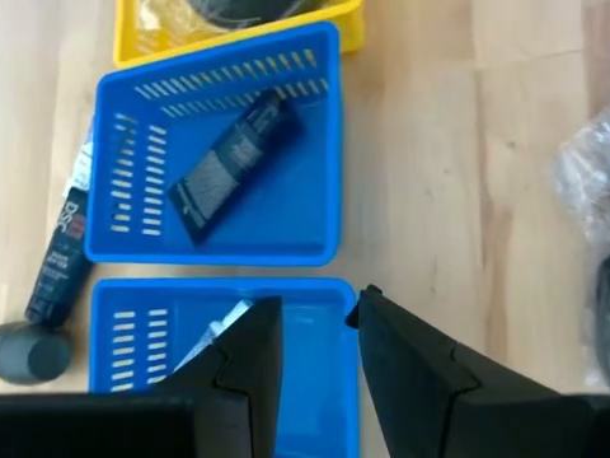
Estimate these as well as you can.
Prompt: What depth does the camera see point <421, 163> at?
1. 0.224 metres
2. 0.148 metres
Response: 1.

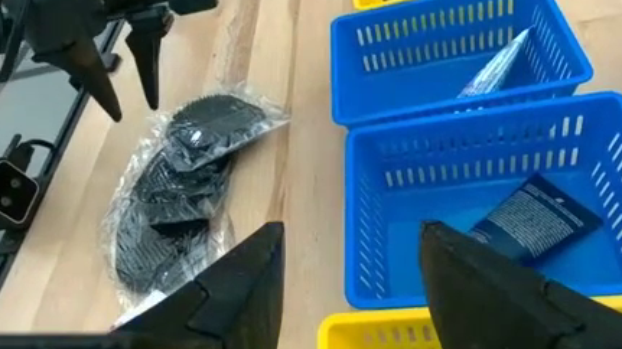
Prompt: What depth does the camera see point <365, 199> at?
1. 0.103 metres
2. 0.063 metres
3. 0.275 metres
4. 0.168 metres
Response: 3.

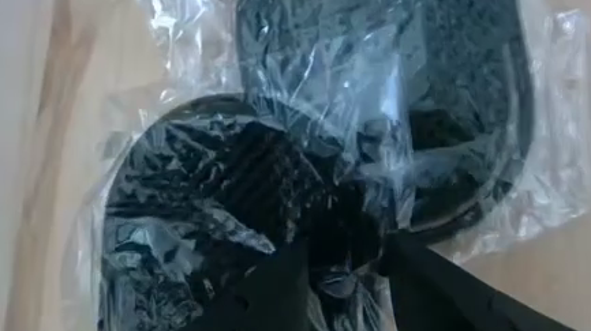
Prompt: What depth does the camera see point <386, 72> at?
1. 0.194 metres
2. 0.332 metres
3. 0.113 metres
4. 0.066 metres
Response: 3.

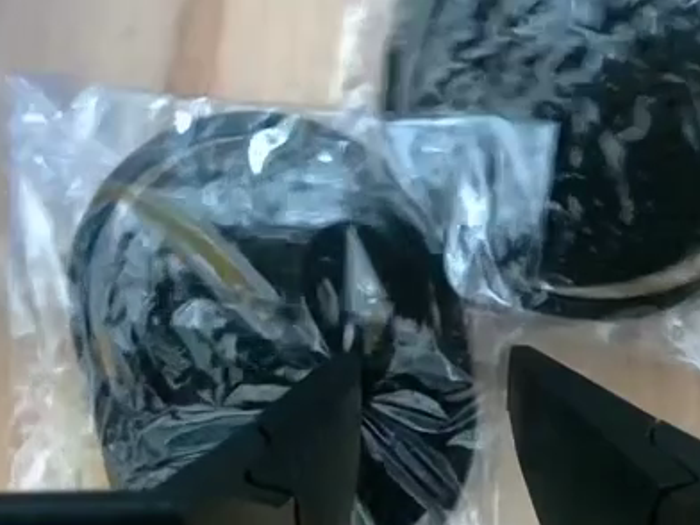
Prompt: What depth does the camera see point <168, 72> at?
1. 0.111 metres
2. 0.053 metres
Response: 1.

